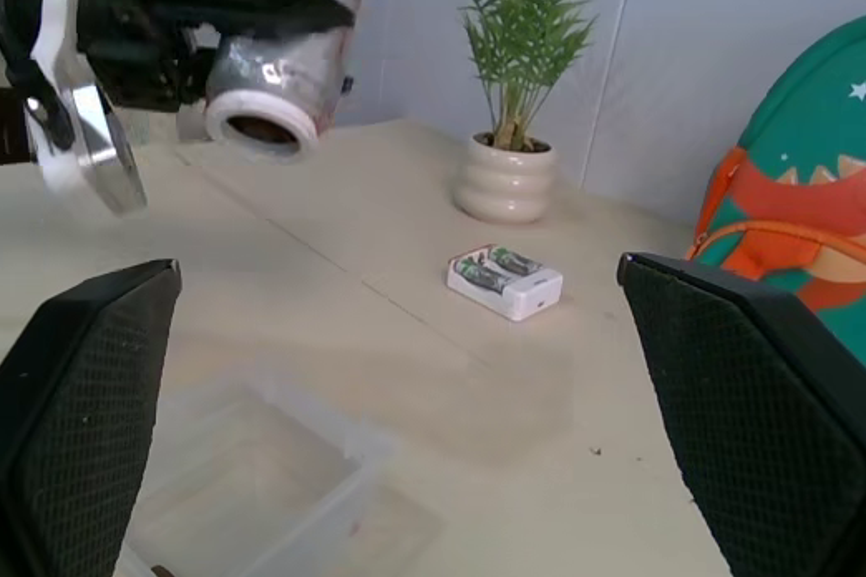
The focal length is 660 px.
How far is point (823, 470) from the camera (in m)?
0.06
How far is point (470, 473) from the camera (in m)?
0.35
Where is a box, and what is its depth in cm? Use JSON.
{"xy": [515, 286], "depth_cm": 49.0}
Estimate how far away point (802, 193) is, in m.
0.47
